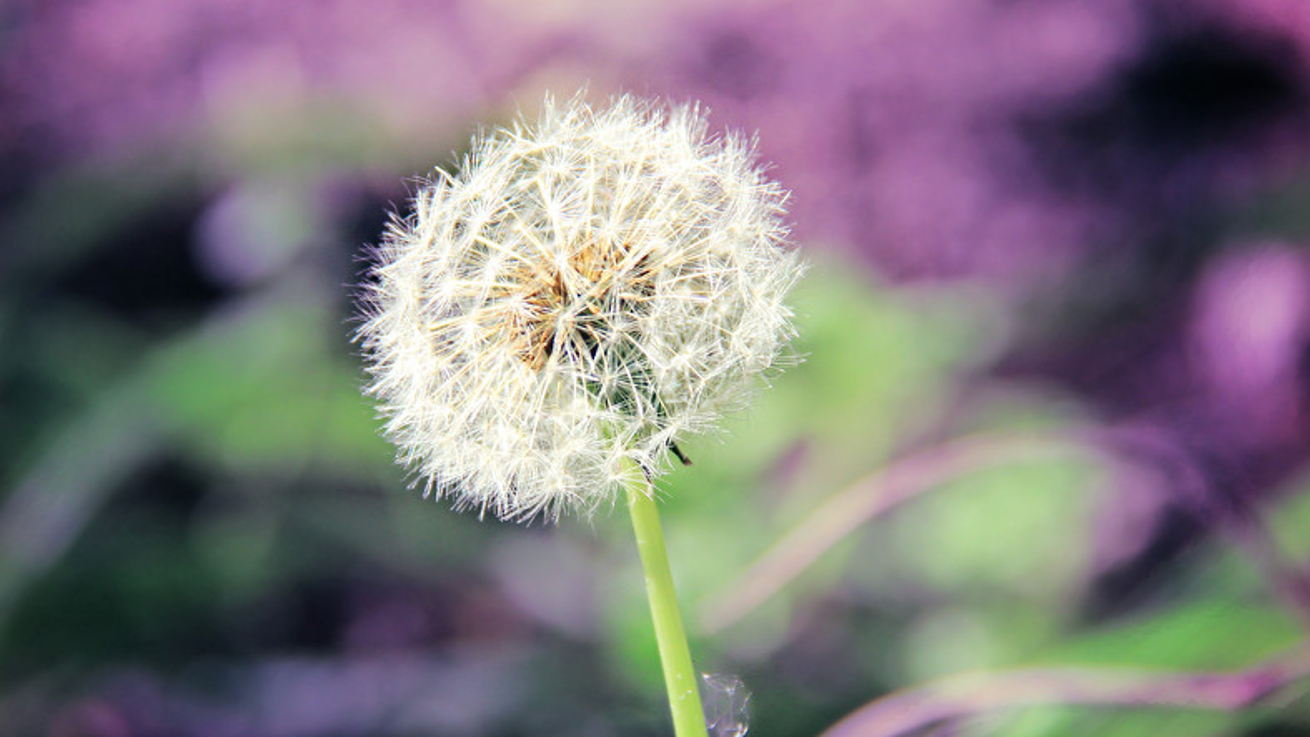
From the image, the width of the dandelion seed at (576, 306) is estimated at 4.6 cm.
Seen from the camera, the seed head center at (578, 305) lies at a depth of 14.2 cm.
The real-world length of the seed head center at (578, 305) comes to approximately 1.6 cm.
